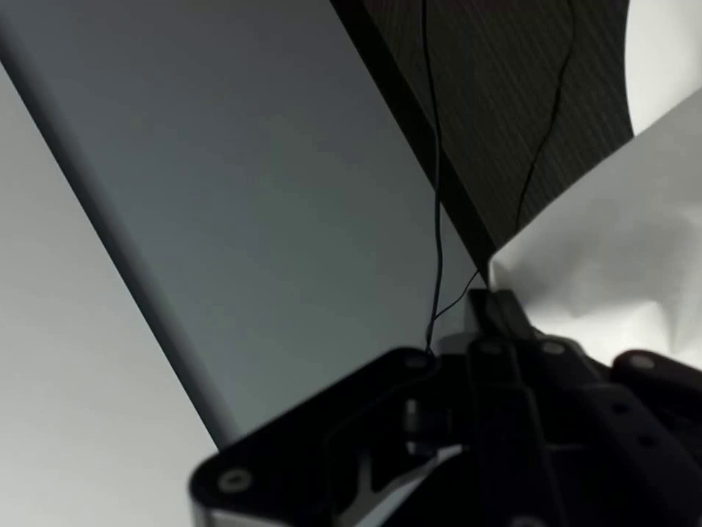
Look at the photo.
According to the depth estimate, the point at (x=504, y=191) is 1.43m from the camera.
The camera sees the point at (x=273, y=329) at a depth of 1.26m.
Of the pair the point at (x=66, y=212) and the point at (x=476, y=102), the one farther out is the point at (x=476, y=102).
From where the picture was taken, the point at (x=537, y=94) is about 1.20m away.
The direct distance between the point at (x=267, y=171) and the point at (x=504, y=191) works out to 0.63m.
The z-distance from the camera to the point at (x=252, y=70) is 1.41m.
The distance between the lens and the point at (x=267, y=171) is 1.35m.
